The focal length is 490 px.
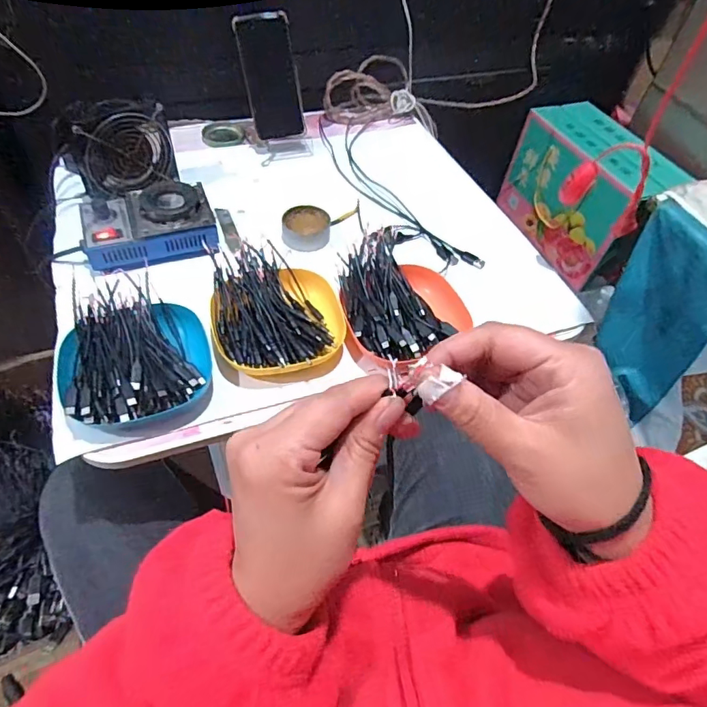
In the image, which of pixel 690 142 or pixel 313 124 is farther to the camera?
pixel 690 142

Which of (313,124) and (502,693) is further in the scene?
(313,124)

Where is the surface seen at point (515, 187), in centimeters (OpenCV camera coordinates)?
(37.0, -38.0, 111.3)

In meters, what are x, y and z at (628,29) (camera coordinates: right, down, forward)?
(0.530, -0.625, 0.943)

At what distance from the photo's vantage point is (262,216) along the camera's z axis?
26.32 inches

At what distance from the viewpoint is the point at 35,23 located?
64.4cm

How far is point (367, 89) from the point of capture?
82.3cm

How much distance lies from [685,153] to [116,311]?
40.07 inches

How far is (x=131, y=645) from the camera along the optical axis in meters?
0.227

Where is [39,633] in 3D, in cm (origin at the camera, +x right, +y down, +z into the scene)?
(-39.6, 35.3, 61.1)

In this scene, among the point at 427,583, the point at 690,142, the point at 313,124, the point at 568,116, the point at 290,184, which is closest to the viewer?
the point at 427,583

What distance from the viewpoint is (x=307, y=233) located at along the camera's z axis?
0.633 meters

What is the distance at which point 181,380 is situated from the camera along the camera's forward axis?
0.468 metres

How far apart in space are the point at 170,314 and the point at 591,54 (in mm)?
968

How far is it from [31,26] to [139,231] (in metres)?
0.344

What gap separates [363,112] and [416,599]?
792 mm

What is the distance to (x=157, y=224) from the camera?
58.2cm

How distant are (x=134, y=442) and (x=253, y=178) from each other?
44.6cm

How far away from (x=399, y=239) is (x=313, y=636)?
0.527 m

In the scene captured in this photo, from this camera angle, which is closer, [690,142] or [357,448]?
[357,448]

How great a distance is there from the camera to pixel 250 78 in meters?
0.716

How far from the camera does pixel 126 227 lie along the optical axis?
0.575 meters

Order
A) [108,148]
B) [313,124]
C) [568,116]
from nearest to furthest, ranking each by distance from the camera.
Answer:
[108,148], [313,124], [568,116]
